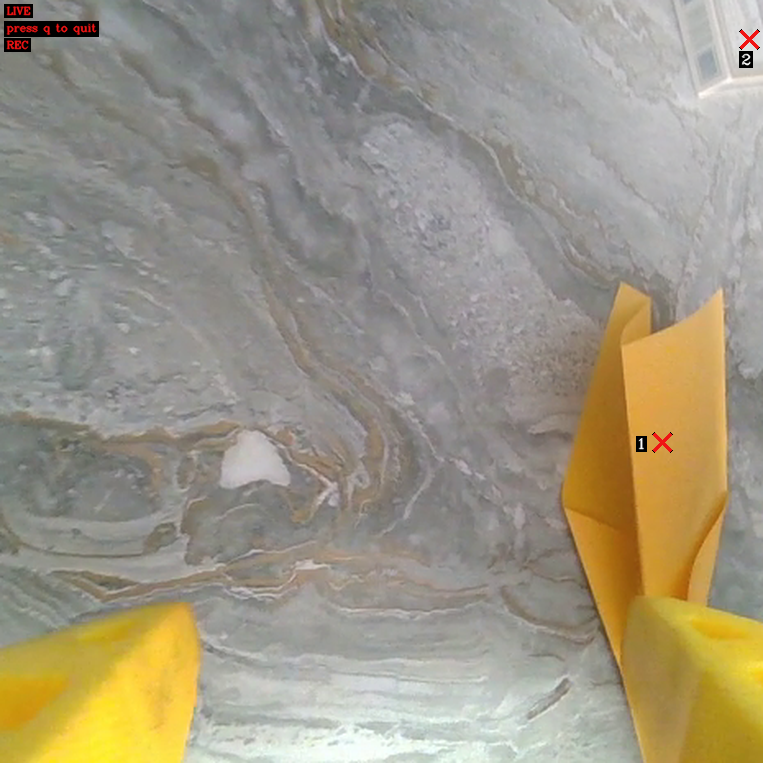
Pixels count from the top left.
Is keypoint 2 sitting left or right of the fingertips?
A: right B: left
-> A: right
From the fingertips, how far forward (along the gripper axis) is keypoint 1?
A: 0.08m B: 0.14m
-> B: 0.14m
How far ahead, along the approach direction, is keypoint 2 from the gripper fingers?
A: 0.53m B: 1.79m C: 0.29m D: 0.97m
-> C: 0.29m
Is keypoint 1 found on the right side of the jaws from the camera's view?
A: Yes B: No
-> A: Yes
